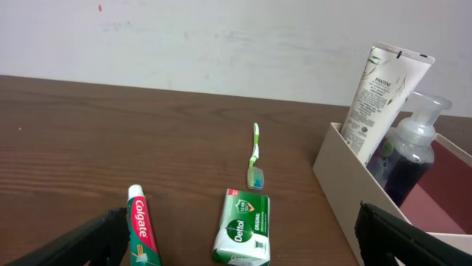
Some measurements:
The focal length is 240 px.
Which direction, left or right from the camera's perspective, does the toothpaste tube at x=144, y=256 travel if someone pushes it directly away from the bottle at x=402, y=159?
A) left B) right
A) left

If grasping right here misses the toothpaste tube at x=144, y=256, was the gripper too far to the right or left in the camera view?
A) right B) left
A) right

